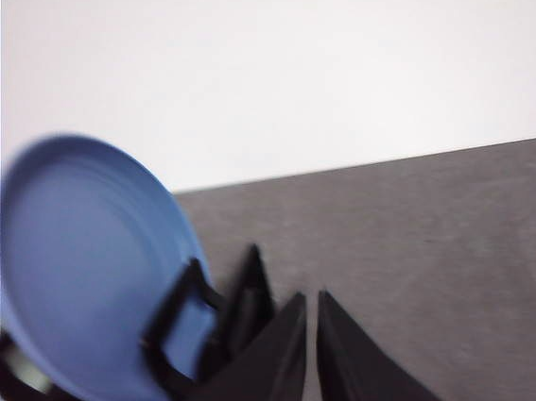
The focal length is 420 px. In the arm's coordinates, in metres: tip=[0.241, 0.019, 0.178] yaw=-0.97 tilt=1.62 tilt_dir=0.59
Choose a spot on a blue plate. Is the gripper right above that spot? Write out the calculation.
Blue plate: pixel (85, 262)
Spot straight below the gripper: below the picture
Gap right in the picture ≈ -0.175 m
Gap up in the picture ≈ 0.173 m
Picture right, in the arm's axes = (cos(yaw), sin(yaw)) = (cos(-0.97), sin(-0.97)) = (0.565, -0.825)
Picture up, in the arm's axes = (-sin(yaw), cos(yaw)) = (0.825, 0.565)
Move = gap right × picture right + gap up × picture up = -0.175 × (0.565, -0.825) + 0.173 × (0.825, 0.565) = (0.044, 0.242) m
New position = tip + move = (0.241, 0.019) + (0.044, 0.242) = (0.285, 0.261) m
Length of the move = √(0.044² + 0.242²) = 0.246 m
Lined up (within 0.02 m)? 0.246 ≥ 0.02, so no
